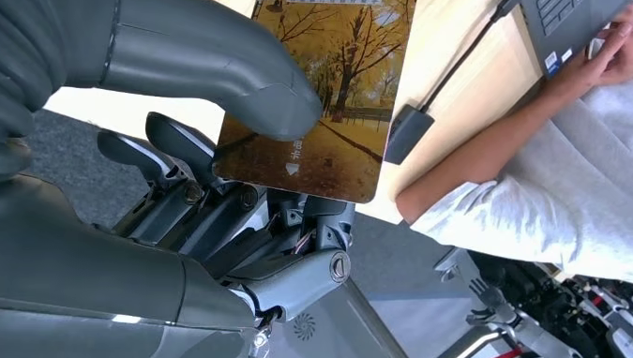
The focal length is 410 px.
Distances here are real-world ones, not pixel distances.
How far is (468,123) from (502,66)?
80 mm

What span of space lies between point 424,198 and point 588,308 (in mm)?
1648

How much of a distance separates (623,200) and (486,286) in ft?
4.676

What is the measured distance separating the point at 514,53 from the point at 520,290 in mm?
1599

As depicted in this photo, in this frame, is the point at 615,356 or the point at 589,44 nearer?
the point at 589,44

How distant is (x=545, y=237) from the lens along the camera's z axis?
469 mm

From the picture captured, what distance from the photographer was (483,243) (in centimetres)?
49.5

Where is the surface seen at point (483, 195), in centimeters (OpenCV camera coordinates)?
(20.1, 2.0, 48.8)

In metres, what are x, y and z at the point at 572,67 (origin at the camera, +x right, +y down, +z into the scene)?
(0.325, -0.142, 0.512)

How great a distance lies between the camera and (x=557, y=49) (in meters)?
0.476

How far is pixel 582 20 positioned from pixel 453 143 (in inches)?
7.69

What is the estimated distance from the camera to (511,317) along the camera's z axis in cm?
162.8

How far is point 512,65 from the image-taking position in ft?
1.559

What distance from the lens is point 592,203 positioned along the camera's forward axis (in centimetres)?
46.7

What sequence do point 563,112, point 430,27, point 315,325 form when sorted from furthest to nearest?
point 315,325 > point 563,112 > point 430,27

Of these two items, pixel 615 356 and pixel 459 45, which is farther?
pixel 615 356

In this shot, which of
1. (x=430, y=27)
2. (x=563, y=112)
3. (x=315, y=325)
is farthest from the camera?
(x=315, y=325)

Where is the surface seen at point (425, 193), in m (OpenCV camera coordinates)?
(0.140, 0.019, 0.521)

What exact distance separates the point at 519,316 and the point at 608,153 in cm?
133.6

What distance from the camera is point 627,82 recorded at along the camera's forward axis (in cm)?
58.9

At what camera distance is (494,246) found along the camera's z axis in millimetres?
495

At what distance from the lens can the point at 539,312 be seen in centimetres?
170.2
